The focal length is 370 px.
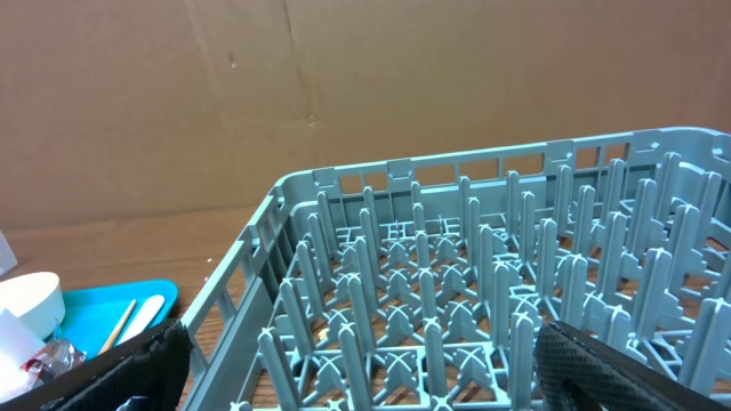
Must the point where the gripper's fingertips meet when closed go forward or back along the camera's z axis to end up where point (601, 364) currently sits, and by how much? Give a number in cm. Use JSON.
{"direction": "back", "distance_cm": 2.4}

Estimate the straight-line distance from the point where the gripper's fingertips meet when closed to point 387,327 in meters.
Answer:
0.252

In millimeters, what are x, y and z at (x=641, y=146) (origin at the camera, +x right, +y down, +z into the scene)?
(317, -65, 416)

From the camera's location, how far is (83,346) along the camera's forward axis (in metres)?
0.383

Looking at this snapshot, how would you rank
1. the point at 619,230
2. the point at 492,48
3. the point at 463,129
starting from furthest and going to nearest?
the point at 463,129, the point at 492,48, the point at 619,230

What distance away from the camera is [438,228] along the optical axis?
46.8 centimetres

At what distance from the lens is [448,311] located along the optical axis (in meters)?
0.344

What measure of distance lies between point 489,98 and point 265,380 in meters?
0.473

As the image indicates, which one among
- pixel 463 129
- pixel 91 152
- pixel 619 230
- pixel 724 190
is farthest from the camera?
pixel 91 152

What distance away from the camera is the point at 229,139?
609 millimetres

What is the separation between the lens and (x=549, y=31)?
502mm

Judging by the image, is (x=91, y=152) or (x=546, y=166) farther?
(x=91, y=152)

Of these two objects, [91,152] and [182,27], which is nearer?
[182,27]

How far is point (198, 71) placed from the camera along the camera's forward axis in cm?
56.2

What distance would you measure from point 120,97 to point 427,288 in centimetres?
57.6

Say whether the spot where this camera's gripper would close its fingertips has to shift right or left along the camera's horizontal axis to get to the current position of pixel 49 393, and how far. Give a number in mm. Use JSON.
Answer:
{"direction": "left", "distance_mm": 49}

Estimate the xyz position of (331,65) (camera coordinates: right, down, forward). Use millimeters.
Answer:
(-45, -203, 545)

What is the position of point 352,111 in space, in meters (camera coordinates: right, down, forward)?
(-0.015, -0.143, 0.574)

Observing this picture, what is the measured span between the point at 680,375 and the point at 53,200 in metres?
0.914

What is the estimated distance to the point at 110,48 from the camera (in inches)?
21.88

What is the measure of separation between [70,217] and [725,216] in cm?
98.6

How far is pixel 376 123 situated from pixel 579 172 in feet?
0.950

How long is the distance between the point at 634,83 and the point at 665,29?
7.2 centimetres

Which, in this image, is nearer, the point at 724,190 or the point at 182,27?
the point at 724,190

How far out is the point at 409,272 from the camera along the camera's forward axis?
0.418 meters

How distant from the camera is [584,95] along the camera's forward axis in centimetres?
53.7

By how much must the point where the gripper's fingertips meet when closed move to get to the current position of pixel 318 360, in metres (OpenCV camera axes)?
(-0.038, 0.101, 0.226)
